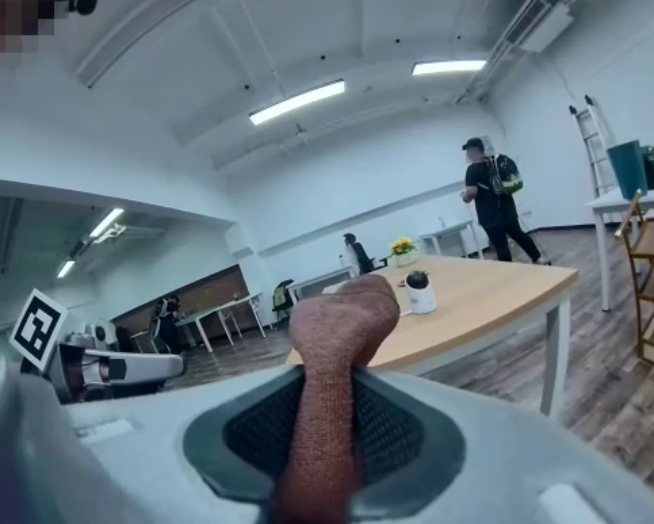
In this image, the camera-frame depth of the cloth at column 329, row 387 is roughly 8 cm.
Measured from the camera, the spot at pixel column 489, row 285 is 50 cm away.
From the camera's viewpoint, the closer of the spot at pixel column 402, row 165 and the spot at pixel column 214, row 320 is the spot at pixel column 402, row 165.
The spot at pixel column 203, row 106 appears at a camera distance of 213 cm.
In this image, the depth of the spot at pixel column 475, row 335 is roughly 35 cm.
